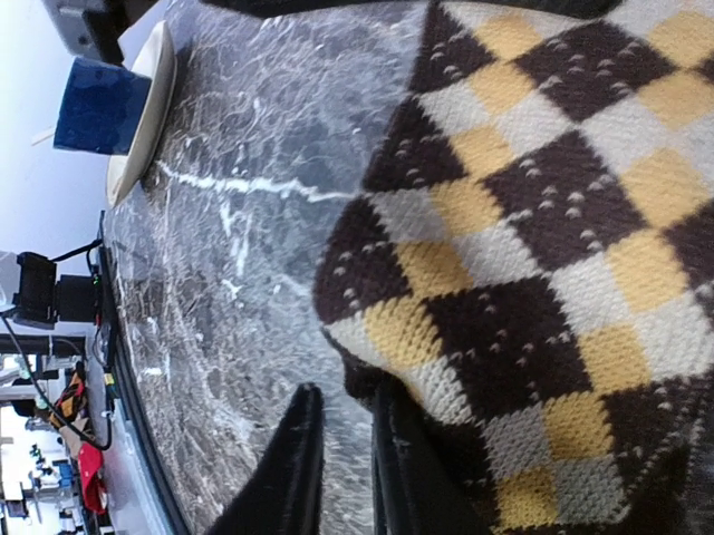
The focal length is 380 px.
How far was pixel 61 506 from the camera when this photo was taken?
1997 millimetres

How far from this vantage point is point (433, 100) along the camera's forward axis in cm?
8.5

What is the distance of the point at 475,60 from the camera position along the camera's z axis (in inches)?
2.86

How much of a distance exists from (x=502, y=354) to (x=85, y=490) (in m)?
0.750

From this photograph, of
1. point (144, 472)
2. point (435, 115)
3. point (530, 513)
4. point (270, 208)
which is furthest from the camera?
point (144, 472)

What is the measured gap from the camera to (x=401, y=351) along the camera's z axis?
0.076m

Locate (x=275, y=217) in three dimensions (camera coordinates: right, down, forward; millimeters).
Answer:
(-27, -20, 145)

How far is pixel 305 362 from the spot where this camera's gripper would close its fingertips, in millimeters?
47

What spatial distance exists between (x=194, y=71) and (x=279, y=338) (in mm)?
230

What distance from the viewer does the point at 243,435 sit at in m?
0.154

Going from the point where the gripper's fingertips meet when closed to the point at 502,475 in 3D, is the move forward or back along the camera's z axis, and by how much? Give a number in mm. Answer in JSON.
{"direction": "back", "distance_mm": 23}

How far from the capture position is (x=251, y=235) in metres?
0.158

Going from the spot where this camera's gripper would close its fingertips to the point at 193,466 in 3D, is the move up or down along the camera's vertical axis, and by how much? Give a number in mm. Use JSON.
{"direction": "down", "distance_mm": 91}

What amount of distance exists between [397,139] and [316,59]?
0.226 feet

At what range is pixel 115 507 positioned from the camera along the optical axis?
46.0cm

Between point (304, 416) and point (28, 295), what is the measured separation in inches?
17.47

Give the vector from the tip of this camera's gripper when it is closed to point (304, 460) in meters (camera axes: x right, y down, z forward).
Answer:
(-0.008, 0.003, -0.021)

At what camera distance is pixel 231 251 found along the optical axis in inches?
6.71

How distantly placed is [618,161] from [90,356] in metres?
0.765

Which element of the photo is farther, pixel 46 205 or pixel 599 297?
pixel 46 205

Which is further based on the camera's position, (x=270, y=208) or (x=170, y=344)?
(x=170, y=344)

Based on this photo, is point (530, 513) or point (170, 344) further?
point (170, 344)

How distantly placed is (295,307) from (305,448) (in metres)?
0.073

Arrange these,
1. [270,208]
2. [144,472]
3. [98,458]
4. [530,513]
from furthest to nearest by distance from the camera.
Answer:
[98,458] → [144,472] → [270,208] → [530,513]

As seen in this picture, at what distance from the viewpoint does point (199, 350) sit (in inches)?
7.61

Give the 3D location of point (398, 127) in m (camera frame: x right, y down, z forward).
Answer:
(0.014, -0.037, 0.095)

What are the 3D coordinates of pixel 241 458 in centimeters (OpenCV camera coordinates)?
(-4.7, 8.6, 15.5)
